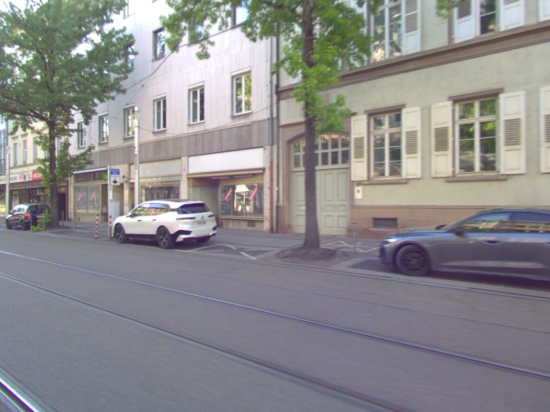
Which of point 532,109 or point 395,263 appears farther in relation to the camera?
point 532,109

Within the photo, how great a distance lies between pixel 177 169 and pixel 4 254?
34.8ft

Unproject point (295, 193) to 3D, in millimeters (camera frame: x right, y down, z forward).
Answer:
(873, -533, 16954)

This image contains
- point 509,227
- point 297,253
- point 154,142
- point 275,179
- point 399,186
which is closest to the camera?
point 509,227

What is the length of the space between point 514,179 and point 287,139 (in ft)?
27.2

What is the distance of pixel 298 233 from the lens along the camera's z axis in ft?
55.2

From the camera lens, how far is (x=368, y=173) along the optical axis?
47.8ft

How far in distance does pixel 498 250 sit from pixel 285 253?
5.65 metres

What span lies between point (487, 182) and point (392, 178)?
2.97 meters

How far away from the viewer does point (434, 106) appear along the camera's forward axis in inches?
512

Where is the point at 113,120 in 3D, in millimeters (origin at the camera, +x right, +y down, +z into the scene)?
(-10771, -5525, 25388)

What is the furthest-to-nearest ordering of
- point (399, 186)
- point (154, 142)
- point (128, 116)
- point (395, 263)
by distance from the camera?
1. point (128, 116)
2. point (154, 142)
3. point (399, 186)
4. point (395, 263)

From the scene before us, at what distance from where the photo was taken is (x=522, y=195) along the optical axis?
38.5ft

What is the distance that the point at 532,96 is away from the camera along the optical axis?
11557 millimetres

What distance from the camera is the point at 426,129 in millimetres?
13297

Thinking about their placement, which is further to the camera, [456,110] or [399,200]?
[399,200]

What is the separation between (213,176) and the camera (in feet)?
63.9

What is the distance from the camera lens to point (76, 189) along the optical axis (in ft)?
95.8

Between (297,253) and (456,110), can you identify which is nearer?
(297,253)

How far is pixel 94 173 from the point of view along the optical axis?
26.6 m

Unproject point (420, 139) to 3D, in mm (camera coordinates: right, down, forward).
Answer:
(4832, -2168, 13378)

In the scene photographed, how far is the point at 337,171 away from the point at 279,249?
4682 mm

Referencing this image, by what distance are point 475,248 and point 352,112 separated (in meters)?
4.75
